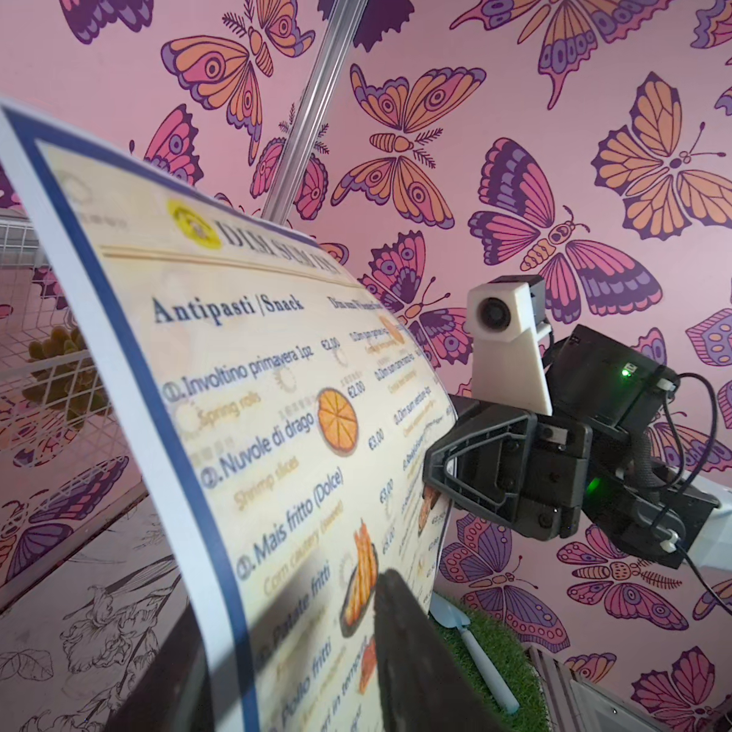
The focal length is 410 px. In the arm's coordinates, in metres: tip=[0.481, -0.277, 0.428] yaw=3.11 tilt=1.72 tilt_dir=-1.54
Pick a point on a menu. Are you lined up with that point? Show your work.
Menu: at (275, 390)
Spot straight below the gripper: (307, 591)
Offset right in the picture ≈ -0.022 m
Offset up in the picture ≈ 0.021 m
Picture right, in the arm's axes = (cos(yaw), sin(yaw)) = (cos(3.11), sin(3.11)) = (-1.000, 0.032)
Picture up, in the arm's axes = (-sin(yaw), cos(yaw)) = (-0.032, -1.000)
Move = offset right · picture right + offset up · picture up = -0.022 · (-1.000, 0.032) + 0.021 · (-0.032, -1.000) = (0.021, -0.022) m
Target = tip + move = (0.481, -0.277) + (0.021, -0.022) = (0.502, -0.299) m
Length of the move = √(0.021² + (-0.022)²) = 0.030 m
Lined up (within 0.02 m)? 0.030 ≥ 0.02, so no
